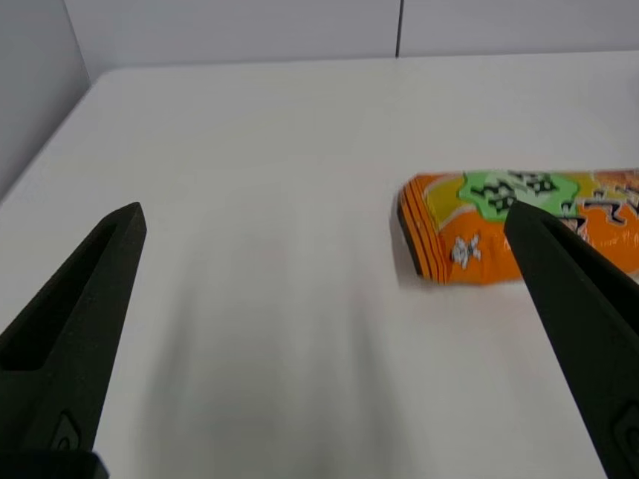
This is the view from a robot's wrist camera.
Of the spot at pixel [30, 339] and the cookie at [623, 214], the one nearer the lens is the spot at pixel [30, 339].
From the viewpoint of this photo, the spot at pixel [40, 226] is thirty-six centimetres away.
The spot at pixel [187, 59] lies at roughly sixty centimetres from the camera.
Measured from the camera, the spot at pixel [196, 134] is forty-seven centimetres away.
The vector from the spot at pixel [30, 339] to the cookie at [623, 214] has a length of thirty-two centimetres.
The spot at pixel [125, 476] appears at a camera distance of twenty-two centimetres.
